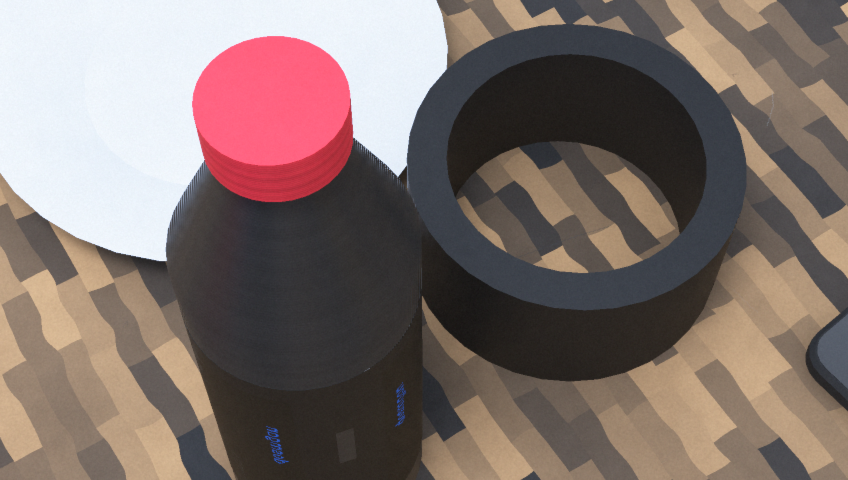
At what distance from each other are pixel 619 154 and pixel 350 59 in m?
0.10

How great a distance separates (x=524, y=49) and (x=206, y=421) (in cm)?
14.8

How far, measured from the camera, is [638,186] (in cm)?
47.2

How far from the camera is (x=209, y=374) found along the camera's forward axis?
1.105 feet

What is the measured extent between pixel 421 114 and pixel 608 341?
0.09m

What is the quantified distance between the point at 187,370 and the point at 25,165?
8.7 cm

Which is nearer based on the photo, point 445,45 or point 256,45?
point 256,45

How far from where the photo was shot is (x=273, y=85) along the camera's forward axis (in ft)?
0.90

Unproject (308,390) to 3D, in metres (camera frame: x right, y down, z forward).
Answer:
(-0.026, 0.034, 0.321)

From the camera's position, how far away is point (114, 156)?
0.47m

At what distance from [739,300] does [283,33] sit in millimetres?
180

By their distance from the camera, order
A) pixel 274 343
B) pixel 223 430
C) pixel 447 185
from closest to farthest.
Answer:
pixel 274 343
pixel 223 430
pixel 447 185

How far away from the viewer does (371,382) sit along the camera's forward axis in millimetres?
331

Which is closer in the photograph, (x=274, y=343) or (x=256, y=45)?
(x=256, y=45)

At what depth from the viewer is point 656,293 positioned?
0.40m

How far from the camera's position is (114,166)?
46.9cm

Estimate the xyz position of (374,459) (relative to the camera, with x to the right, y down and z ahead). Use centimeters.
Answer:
(-1.3, 5.7, 37.1)

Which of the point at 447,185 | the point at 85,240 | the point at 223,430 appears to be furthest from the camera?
the point at 85,240

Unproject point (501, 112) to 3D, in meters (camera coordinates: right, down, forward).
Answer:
(0.025, -0.040, 0.456)

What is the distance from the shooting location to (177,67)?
491mm

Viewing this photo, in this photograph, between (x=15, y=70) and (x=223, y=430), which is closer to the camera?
(x=223, y=430)

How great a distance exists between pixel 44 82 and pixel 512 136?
15.7 cm

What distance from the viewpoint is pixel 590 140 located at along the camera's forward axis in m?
0.48
